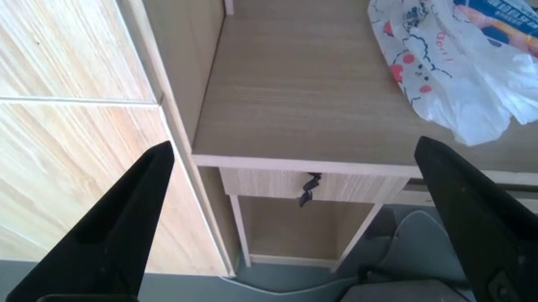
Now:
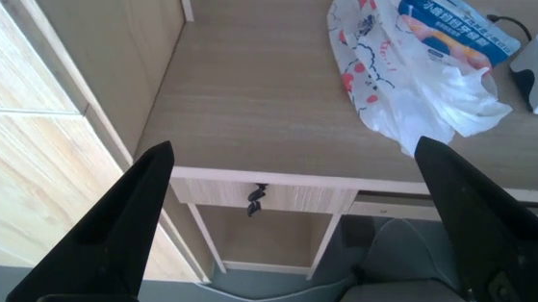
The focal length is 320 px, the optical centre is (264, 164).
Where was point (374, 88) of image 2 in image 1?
[426, 78]
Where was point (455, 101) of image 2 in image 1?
[523, 88]
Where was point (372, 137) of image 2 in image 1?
[426, 126]
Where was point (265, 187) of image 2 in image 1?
[319, 176]
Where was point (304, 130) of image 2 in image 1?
[357, 120]
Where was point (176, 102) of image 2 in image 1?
[227, 94]
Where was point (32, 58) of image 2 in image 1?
[125, 46]
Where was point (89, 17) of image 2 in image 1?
[168, 7]
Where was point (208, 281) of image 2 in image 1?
[233, 275]
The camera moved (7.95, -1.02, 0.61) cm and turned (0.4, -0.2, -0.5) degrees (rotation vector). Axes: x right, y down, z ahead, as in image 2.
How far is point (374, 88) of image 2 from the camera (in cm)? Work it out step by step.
In image 1: (426, 78)
Lens distortion: small
Corrected for the turn = (426, 78) rotated by (-0.4, 0.2, 0.5) degrees = (428, 82)
Shift in x = 428 - 374 = 54 px
Pixels from centre = 428 - 264 = 164 px
Depth = (focal length * move right - pixels from centre * move ahead) / shift = (320 * 7.95 - 164 * 0.61) / 54 = (2544 - 100.04) / 54 = 2443.96 / 54 = 45.3 cm
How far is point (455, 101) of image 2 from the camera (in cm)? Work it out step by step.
In image 1: (523, 88)
Lens distortion: small
Corrected for the turn = (523, 88) rotated by (-0.4, 0.2, 0.5) degrees = (525, 92)
Shift in x = 525 - 455 = 70 px
Pixels from centre = 525 - 264 = 261 px
Depth = (focal length * move right - pixels from centre * move ahead) / shift = (320 * 7.95 - 261 * 0.61) / 70 = (2544 - 159.21) / 70 = 2384.79 / 70 = 34.1 cm
